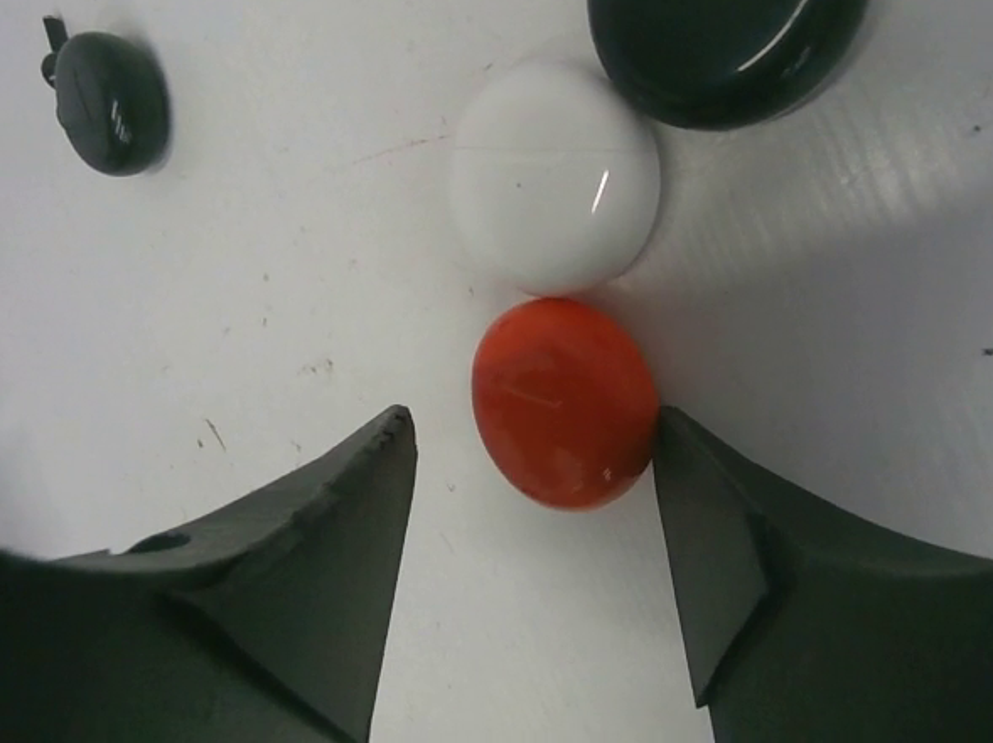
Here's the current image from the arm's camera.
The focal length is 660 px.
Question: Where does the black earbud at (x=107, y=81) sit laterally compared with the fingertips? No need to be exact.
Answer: left by 15 cm

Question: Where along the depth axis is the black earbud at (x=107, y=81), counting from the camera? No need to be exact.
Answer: 22 cm

